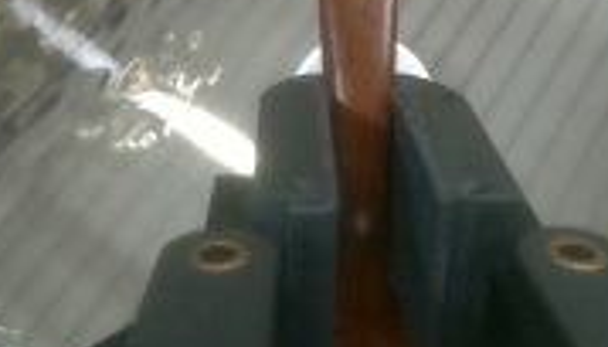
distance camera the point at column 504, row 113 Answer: 22.5 cm
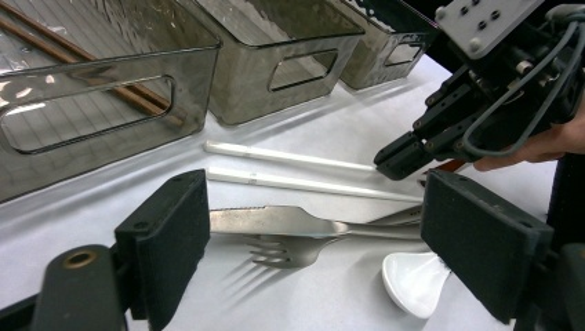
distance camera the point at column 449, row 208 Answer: 8.7 cm
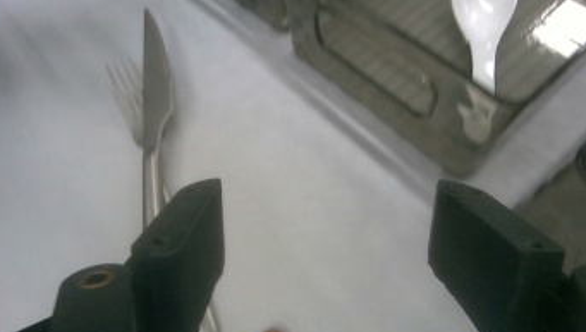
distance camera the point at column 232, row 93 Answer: 26.4 cm
